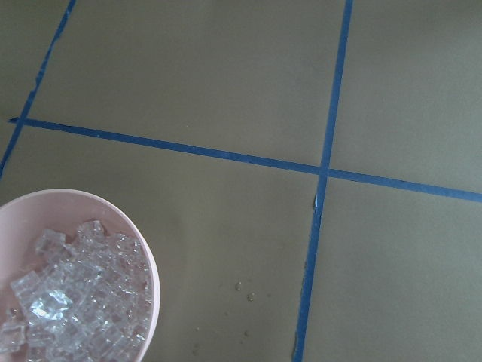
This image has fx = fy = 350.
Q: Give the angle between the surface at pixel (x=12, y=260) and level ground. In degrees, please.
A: Approx. 64°
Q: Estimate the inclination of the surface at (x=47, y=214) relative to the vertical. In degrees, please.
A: Approx. 16°
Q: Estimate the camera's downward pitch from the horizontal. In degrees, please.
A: Approx. 73°
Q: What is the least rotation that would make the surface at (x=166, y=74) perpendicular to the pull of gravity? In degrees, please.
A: Approx. 0°
